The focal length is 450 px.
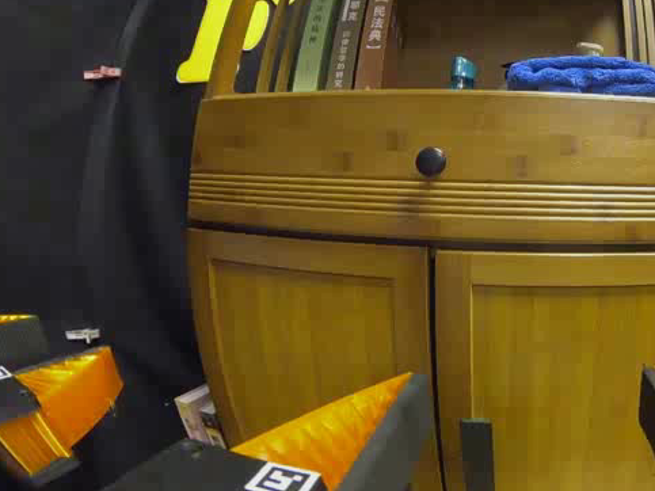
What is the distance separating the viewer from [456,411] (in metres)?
0.364

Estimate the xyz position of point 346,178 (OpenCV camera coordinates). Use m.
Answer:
(0.016, -0.066, 0.383)

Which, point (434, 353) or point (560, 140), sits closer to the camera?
point (560, 140)

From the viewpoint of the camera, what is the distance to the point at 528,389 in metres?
0.336

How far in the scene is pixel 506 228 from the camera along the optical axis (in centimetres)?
32.7

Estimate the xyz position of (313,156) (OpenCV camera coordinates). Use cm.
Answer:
(-1.5, -9.0, 39.6)

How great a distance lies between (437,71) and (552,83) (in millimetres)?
394

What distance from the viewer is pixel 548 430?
333 mm

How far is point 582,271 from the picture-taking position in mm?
304

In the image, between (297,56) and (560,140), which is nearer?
(560,140)

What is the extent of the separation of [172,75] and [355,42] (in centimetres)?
72.6

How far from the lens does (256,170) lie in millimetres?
422

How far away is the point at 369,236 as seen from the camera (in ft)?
1.247

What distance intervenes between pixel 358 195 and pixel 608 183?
0.214 m

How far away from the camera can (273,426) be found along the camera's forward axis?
0.452 metres

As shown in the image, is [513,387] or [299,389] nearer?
[513,387]

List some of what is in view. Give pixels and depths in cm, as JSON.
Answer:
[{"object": "folded blue cloth", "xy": [589, 75], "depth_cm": 34.6}, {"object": "wooden shoe cabinet", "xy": [460, 168], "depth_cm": 34.1}]

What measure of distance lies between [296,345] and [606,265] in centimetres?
29.9
